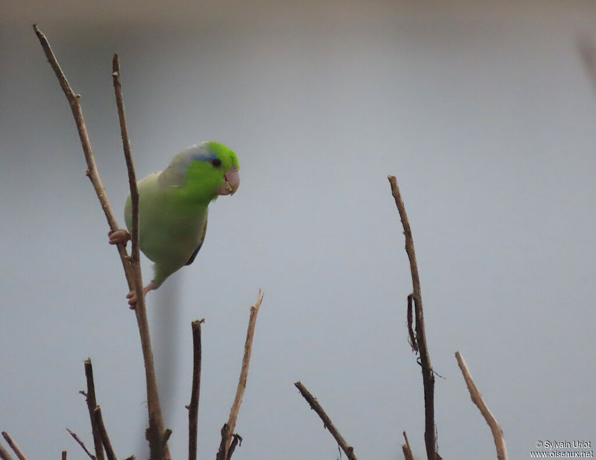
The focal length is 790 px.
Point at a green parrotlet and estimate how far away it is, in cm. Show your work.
Location: (178, 208)
Edges: (126, 296), (219, 143)
Size in pixels = √((219 − 126)² + (296 − 143)²) = 179 px
Physical size ≈ 10.9 cm
Distance from the camera = focal length × physical size / size in pixels = 790 × 10.9 / 179 = 48.1 cm
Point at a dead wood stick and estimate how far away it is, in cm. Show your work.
Location: (85, 149)
Edges: (35, 25), (133, 286)
Size in pixels = √((133 − 35)² + (286 − 25)²) = 279 px
Physical size ≈ 15.2 cm
Distance from the camera = focal length × physical size / size in pixels = 790 × 15.2 / 279 = 43.0 cm
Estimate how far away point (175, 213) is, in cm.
47.9
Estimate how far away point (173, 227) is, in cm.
48.0
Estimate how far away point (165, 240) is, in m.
0.484
